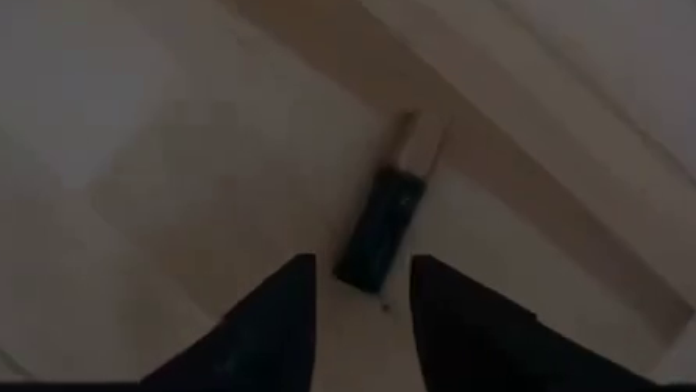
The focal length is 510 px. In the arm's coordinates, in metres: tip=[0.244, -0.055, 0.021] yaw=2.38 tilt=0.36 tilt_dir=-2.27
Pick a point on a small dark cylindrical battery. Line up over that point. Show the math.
Small dark cylindrical battery: at (386, 219)
Going straight down, the gripper lands at: (359, 256)
Offset right in the image: about 0.007 m
Offset up in the image: about 0.010 m
Image right, in the arm's axes = (cos(yaw), sin(yaw)) = (cos(2.38), sin(2.38)) = (-0.724, 0.690)
Image up, in the arm's axes = (-sin(yaw), cos(yaw)) = (-0.690, -0.724)
Move = offset right * image right + offset up * image up = 0.007 * (-0.724, 0.690) + 0.010 * (-0.690, -0.724) = (-0.012, -0.002) m
Goal = tip + move = (0.244, -0.055) + (-0.012, -0.002) = (0.232, -0.057) m
Length of the move = sqrt((-0.012)^2 + (-0.002)^2) = 0.012 m
Already lined up (within 0.02 m)? 0.012 < 0.02, so yes
